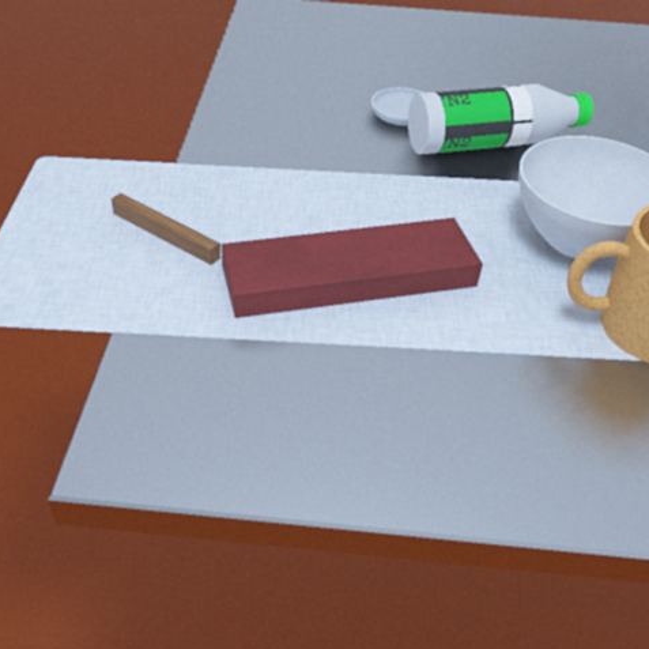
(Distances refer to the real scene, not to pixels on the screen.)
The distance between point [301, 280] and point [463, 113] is 25.0 centimetres.
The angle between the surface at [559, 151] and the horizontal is 76 deg.
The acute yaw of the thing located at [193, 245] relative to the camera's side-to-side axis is 35 deg.
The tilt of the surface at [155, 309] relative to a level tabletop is 0 deg.
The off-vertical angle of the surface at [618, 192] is 34 deg.
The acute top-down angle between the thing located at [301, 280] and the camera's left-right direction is 14 deg.
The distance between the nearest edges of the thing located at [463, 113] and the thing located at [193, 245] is 22.2 centimetres.
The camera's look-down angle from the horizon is 44 deg.
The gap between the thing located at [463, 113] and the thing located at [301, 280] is 11.0 centimetres.
